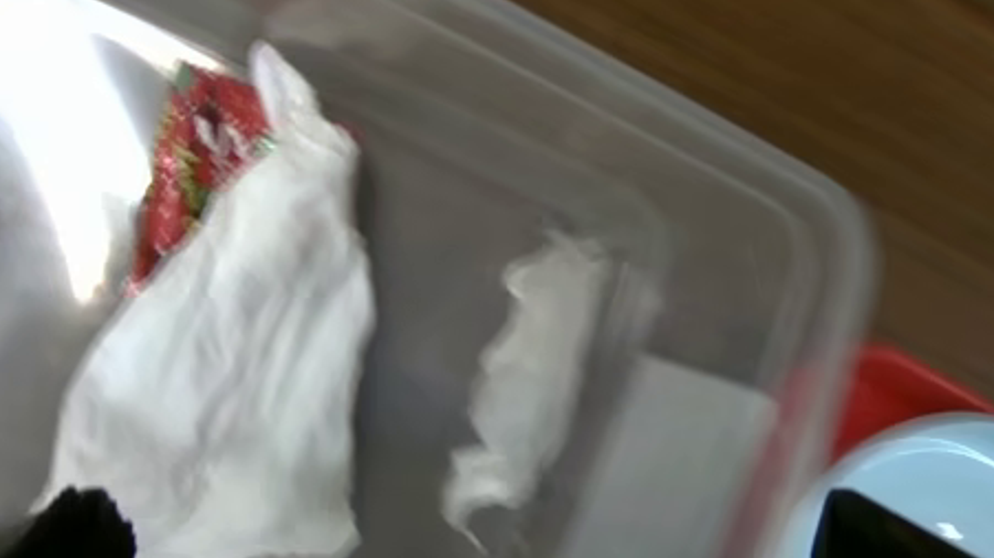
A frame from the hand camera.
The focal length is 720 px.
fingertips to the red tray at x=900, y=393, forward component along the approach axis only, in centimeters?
16.1 centimeters
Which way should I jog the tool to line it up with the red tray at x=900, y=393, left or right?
right
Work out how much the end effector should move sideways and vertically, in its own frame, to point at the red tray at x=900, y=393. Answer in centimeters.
right: 16.9 centimeters; down: 9.4 centimeters
